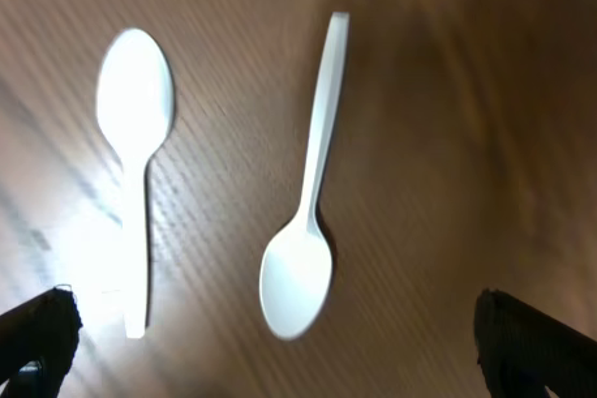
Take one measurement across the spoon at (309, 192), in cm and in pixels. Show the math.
Physical size ~ 17.9 cm
Endpoints: (285, 338), (339, 13)
Size in the image = sqrt((339 - 285)**2 + (338 - 13)**2) = 329 px
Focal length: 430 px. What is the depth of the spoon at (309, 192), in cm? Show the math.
Distance from the camera = focal length * physical size / size in the image = 430 * 17.9 / 329 = 23.4 cm
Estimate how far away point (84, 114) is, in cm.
21.7
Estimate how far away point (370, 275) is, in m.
0.235
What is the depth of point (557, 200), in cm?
22.4
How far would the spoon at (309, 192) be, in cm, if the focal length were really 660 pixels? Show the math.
Distance from the camera = focal length * physical size / size in the image = 660 * 17.9 / 329 = 35.9 cm
